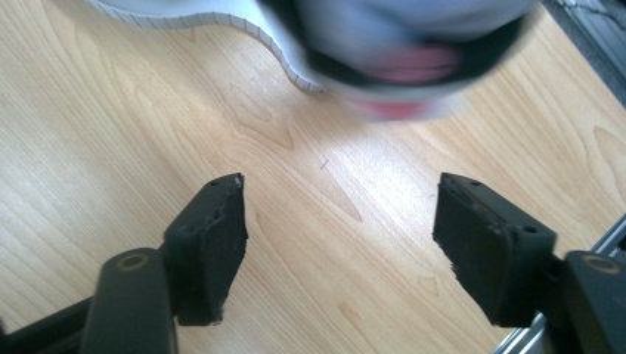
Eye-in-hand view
From where the picture was taken, the point at (205, 303) is about 7.3 cm away.
The point at (231, 95) has a depth from the camera of 22.2 cm.
In this image, the depth of the point at (368, 241) is roughly 23.7 cm.
